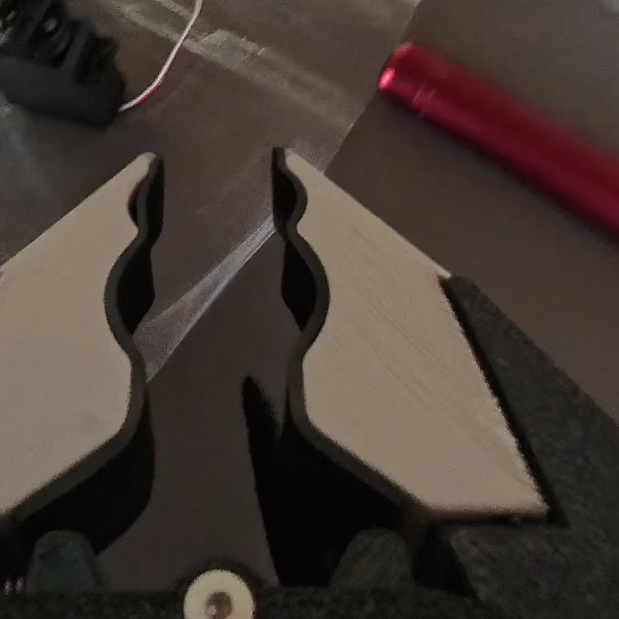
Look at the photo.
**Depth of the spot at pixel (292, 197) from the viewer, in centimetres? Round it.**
Maybe 12 centimetres.

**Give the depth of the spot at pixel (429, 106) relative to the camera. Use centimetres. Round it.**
The camera is 19 centimetres from the spot at pixel (429, 106).

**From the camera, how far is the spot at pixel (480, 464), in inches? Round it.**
About 3 inches.

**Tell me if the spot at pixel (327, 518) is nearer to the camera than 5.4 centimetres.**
No

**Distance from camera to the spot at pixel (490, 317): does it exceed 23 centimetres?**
No

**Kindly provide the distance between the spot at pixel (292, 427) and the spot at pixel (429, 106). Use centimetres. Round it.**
That's roughly 14 centimetres.

